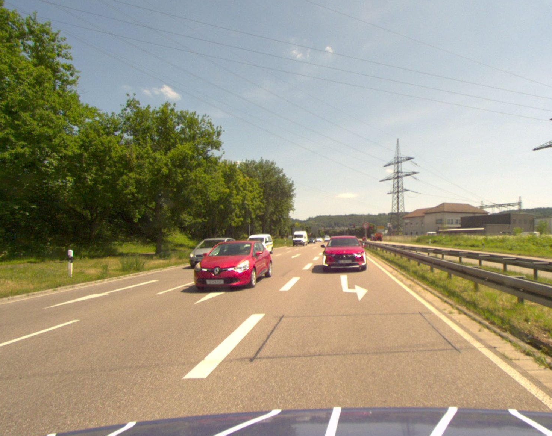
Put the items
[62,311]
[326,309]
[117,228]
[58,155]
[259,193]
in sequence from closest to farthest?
[326,309] < [62,311] < [58,155] < [117,228] < [259,193]

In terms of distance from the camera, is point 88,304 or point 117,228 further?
point 117,228

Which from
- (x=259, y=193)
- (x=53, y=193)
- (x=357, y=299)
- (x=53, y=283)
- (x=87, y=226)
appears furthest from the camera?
(x=259, y=193)

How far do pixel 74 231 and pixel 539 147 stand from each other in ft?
223

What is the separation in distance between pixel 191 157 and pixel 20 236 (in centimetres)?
1380

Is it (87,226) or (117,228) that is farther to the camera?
(117,228)

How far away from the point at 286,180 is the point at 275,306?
49.9m

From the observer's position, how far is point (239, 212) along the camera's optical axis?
116 feet

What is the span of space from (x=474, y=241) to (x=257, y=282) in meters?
36.9

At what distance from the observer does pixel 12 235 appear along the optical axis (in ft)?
88.3

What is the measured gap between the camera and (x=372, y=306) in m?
7.39

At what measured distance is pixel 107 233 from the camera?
38731mm

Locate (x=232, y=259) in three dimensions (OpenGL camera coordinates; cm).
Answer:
(-122, -130, -1090)

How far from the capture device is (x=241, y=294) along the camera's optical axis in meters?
10.1

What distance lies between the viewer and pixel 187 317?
774 centimetres

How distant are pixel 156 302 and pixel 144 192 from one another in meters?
13.1

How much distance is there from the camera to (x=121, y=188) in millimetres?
20513

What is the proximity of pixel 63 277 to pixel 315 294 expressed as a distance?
10.5 metres

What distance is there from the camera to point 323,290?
10.2m

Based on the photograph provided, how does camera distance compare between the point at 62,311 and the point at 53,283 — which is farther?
the point at 53,283

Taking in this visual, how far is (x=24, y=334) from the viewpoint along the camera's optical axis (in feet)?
23.8

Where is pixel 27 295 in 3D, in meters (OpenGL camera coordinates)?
(-7.27, -2.40, -11.78)

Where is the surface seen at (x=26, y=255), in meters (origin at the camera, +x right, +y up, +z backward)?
(-14.70, -2.38, -23.92)
